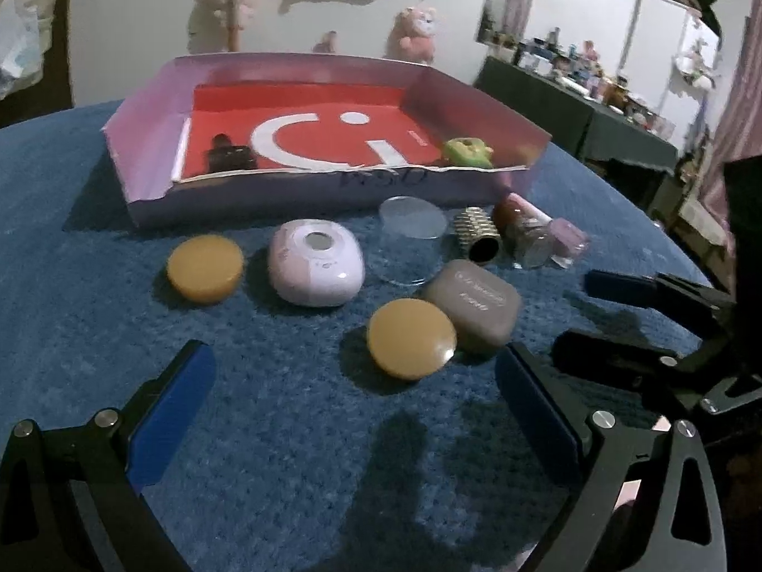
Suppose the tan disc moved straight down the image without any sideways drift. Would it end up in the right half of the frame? no
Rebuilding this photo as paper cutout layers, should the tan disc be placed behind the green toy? no
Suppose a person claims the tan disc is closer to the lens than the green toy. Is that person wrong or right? right
